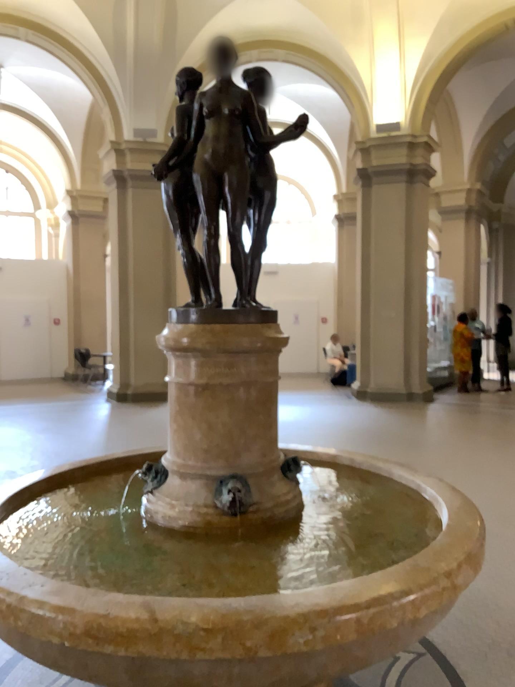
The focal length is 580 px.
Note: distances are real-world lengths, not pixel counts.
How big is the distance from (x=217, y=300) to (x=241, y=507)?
78cm

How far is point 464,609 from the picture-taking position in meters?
2.96

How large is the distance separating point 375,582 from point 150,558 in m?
0.89

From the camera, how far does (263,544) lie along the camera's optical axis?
2.18 m

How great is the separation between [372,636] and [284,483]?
796 millimetres

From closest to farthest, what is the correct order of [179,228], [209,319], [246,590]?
[246,590]
[209,319]
[179,228]

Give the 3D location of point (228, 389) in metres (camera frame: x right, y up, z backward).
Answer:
(-0.11, -0.18, -2.13)

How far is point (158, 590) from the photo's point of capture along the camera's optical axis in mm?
1854

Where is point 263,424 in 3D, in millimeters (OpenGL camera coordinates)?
(16, -316, -2205)

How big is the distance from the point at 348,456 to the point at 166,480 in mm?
1137

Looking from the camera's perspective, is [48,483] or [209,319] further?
[48,483]

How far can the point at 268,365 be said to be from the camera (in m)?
2.19

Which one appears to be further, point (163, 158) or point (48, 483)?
point (48, 483)

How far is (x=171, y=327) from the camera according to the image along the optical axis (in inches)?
84.6

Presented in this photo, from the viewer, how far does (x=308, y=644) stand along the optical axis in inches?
56.0

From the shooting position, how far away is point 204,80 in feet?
7.45

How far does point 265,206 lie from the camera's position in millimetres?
2342

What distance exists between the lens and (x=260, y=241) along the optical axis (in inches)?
92.4

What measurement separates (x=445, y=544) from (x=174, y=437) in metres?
1.02

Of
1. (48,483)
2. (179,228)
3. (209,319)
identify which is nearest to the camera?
(209,319)

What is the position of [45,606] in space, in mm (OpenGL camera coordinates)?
(-540, -671, -1459)

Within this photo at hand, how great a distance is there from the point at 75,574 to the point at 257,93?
1916 mm

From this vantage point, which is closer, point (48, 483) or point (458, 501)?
point (458, 501)
